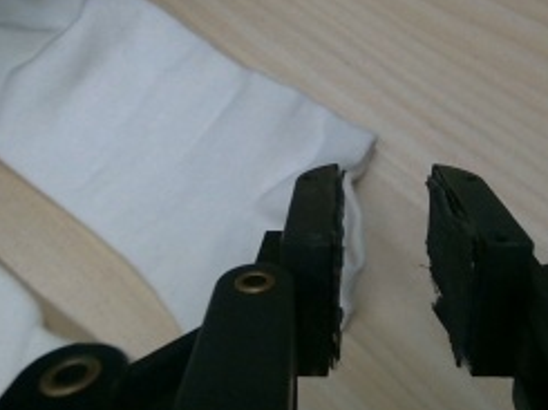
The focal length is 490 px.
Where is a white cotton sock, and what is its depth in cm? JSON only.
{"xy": [164, 142], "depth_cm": 18.0}
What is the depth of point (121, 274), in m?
0.163
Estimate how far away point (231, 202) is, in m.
0.171
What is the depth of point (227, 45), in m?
0.195
